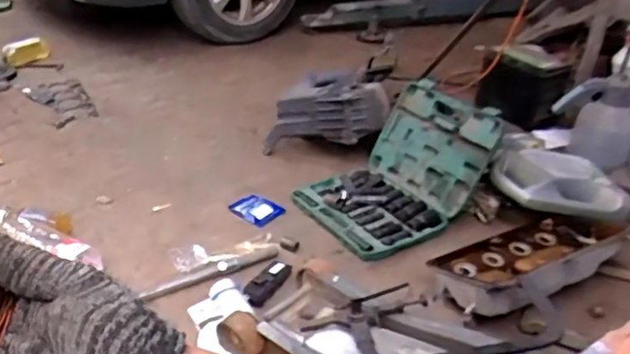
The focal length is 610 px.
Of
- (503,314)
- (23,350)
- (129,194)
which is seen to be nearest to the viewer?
(23,350)

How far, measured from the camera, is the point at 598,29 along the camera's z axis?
1.63m

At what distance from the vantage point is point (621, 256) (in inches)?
56.10

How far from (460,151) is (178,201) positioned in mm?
700

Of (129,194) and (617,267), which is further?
(129,194)

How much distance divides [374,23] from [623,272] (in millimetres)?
1606

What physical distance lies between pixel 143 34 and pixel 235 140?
1032 millimetres

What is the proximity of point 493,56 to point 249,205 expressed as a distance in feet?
3.20

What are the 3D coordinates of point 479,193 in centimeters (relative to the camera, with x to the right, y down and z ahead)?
(38.7, 4.1, 150.7)

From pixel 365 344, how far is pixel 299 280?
0.906ft

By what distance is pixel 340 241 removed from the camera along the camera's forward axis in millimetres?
1403

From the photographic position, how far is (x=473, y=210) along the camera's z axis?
1.53 metres

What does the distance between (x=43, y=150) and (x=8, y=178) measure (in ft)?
0.52

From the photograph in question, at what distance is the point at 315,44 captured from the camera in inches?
102.40

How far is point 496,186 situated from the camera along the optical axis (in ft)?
4.92

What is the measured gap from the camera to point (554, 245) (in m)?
1.36

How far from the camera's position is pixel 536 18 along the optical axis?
259.3 centimetres

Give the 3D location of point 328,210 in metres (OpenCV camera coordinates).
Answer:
(0.029, 0.083, 1.482)

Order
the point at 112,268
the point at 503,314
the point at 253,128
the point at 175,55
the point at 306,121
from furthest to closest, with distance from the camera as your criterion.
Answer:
the point at 175,55 > the point at 253,128 > the point at 306,121 > the point at 112,268 > the point at 503,314

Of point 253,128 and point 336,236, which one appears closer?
point 336,236

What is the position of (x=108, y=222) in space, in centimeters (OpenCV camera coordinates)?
(-50.3, 11.1, 143.4)

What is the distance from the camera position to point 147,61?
7.532 ft
